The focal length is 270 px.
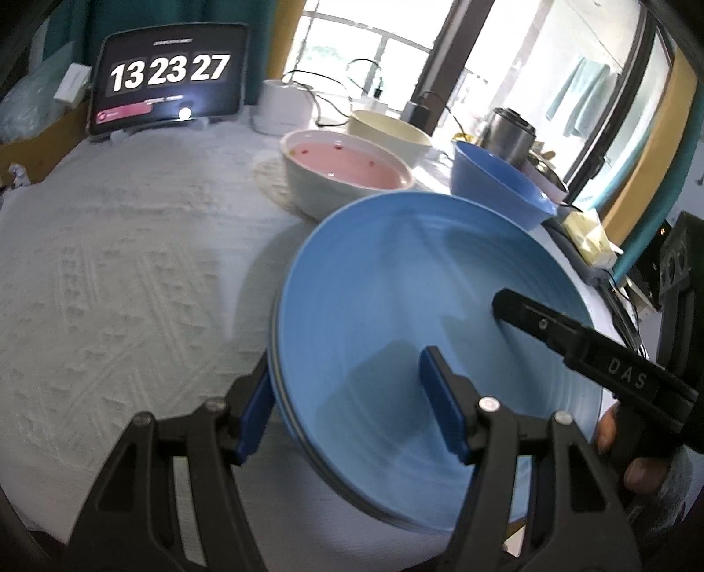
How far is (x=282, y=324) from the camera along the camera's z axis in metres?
0.102

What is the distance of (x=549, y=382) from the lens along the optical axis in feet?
0.413

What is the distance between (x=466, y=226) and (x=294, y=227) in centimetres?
13.7

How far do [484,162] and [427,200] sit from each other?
25.7 centimetres

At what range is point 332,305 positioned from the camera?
0.128 meters

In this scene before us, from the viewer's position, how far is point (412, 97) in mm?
537

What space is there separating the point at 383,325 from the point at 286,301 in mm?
51

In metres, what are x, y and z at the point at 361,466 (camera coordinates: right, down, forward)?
(0.004, 0.069, 0.086)

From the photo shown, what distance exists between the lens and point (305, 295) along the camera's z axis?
0.121 m

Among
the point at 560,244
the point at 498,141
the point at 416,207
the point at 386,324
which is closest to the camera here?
the point at 386,324

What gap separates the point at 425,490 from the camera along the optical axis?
8.2 cm

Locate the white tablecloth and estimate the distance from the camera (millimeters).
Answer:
(132,264), 144 millimeters

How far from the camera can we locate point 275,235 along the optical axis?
0.675 ft

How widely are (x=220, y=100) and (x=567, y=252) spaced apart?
0.650 m

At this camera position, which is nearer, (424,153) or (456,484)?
(456,484)

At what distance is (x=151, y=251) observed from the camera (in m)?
0.156

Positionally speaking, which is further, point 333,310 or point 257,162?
point 257,162

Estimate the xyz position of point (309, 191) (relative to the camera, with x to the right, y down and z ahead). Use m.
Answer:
(-0.030, -0.068, 0.190)
